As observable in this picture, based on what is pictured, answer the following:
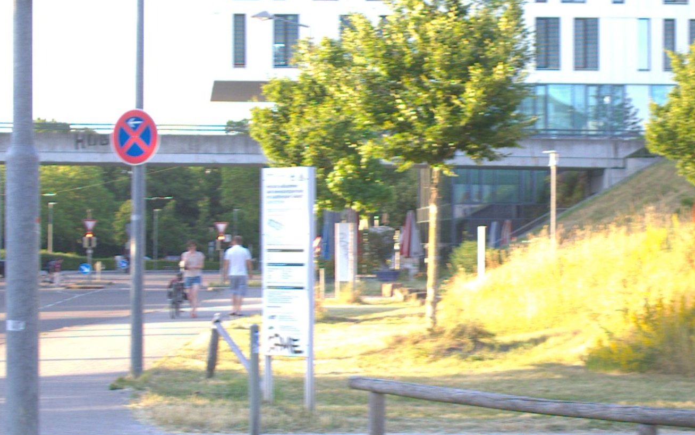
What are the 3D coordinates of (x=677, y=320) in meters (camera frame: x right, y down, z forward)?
(3.71, 1.16, 20.48)

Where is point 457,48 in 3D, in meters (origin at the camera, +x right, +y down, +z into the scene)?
(1.42, -2.15, 23.42)

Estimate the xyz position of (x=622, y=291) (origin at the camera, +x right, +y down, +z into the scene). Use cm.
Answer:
(393, 105, 2604)

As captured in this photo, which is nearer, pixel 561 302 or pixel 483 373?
pixel 483 373

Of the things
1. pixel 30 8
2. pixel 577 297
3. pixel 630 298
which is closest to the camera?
pixel 30 8

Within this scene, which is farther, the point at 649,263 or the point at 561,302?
the point at 649,263

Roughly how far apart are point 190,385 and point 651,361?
504 centimetres

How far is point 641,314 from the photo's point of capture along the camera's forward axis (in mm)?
20802

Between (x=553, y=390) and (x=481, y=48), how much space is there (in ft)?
19.6

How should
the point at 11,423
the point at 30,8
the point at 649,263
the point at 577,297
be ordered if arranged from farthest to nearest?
1. the point at 649,263
2. the point at 577,297
3. the point at 11,423
4. the point at 30,8

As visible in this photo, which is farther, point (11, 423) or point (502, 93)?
point (502, 93)

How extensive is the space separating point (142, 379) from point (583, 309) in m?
7.78

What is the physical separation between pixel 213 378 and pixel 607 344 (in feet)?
17.3

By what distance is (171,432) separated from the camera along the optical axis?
14571mm

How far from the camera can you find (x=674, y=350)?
65.2ft

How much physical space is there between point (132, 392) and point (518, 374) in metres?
5.24

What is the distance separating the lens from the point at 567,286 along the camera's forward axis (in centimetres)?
3009

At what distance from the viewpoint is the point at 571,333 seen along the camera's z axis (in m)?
25.9

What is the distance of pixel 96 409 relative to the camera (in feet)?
55.2

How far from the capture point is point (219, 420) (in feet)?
49.3

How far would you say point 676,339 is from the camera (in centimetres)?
2030

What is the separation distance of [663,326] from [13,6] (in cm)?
1340

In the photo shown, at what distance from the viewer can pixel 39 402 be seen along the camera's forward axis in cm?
1775
